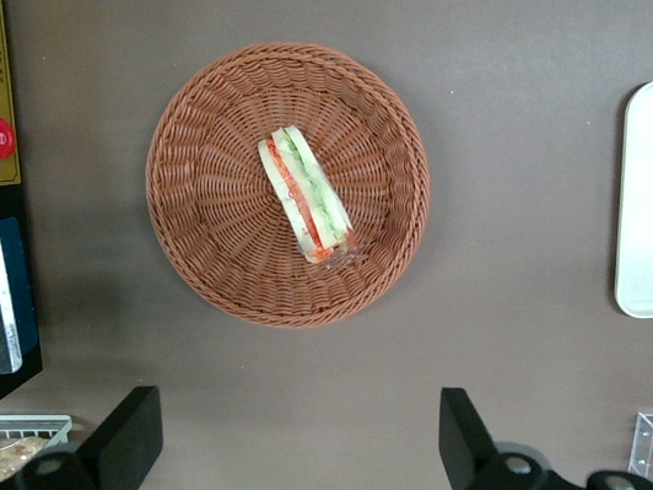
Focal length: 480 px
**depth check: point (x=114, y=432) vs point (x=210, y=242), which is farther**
Point (x=210, y=242)

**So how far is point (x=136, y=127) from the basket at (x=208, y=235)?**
5.6 inches

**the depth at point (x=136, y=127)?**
21.1 inches

